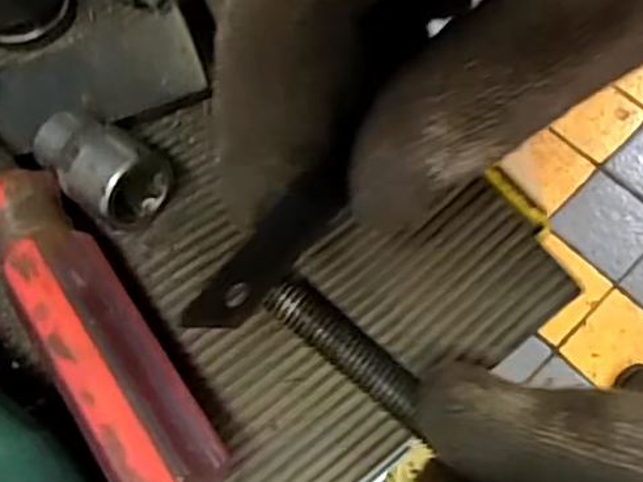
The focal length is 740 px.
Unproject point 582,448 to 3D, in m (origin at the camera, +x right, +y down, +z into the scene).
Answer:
(0.047, 0.038, 0.131)

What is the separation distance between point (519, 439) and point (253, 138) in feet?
0.240

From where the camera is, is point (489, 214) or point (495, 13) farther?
point (489, 214)

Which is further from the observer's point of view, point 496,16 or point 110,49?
point 110,49

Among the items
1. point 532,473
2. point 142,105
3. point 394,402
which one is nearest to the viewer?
point 532,473

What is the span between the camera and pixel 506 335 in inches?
6.29

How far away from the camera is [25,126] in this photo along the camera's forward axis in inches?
7.41

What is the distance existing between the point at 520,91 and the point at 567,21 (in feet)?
0.050

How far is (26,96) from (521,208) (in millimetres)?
126

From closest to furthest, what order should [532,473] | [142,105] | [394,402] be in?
[532,473] < [394,402] < [142,105]

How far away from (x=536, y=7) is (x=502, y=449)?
3.28 inches

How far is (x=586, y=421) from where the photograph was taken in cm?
13.4

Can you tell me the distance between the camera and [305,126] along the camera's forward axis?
13.1 centimetres

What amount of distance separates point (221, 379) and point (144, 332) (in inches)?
0.79

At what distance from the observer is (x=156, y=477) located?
0.136m

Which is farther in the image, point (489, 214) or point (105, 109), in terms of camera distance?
point (105, 109)

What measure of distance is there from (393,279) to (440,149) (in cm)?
3.9

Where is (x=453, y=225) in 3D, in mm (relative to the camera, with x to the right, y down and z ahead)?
(31, -3, 169)

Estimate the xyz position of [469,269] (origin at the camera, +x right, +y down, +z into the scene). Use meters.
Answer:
(0.034, 0.006, 0.166)

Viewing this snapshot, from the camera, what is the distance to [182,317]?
168 mm

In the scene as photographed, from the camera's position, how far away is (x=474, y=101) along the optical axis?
0.456 feet

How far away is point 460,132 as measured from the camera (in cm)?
14.1

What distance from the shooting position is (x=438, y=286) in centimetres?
16.8
